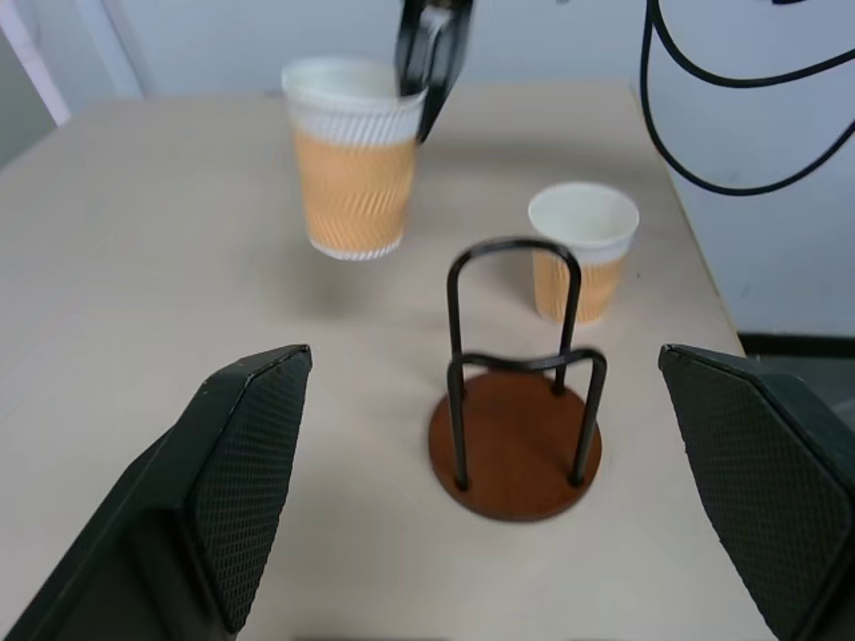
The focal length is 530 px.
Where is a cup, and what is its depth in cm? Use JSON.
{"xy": [354, 126], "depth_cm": 24.5}
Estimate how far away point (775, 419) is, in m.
0.069
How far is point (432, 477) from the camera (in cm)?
31.3
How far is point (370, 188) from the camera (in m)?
0.272
